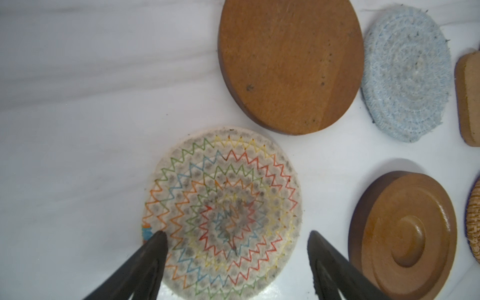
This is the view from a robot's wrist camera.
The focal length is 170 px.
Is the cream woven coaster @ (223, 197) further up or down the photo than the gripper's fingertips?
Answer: up
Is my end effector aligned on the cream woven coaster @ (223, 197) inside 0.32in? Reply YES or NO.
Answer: NO
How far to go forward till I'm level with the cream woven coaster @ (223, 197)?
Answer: about 16mm
